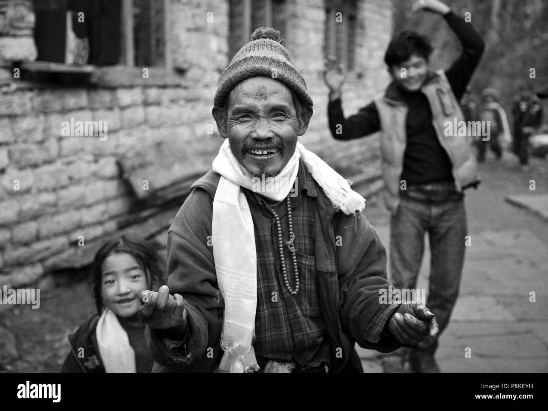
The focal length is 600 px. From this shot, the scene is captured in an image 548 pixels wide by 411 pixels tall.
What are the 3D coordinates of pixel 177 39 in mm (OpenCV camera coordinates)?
(-1075, -1854, 6674)

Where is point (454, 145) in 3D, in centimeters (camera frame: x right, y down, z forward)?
(114, -38, 378)

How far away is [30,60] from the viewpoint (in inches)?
190

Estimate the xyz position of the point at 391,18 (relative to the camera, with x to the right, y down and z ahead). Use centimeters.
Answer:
(293, -465, 1489)

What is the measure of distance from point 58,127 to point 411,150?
3.08 metres

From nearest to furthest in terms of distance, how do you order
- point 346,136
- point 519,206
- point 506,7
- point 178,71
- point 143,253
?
point 143,253 < point 346,136 < point 178,71 < point 519,206 < point 506,7

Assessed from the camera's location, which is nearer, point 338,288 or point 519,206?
point 338,288

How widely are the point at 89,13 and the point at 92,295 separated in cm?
333

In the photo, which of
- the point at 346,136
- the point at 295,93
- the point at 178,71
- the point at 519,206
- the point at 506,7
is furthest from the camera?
the point at 506,7

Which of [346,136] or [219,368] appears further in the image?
[346,136]

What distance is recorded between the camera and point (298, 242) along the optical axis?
6.68 feet

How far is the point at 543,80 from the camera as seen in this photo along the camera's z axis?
22872 mm

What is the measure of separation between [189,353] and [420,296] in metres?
3.16

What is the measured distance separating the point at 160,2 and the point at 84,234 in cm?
266

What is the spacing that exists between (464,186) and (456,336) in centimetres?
141

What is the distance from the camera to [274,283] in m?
2.00

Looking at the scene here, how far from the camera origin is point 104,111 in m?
5.73

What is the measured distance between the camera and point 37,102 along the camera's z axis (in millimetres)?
4941

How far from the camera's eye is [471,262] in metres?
6.69

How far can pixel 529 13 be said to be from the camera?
83.5 ft

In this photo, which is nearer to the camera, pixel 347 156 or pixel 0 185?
pixel 0 185

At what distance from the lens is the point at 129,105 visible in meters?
6.03

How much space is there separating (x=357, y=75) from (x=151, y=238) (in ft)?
28.0
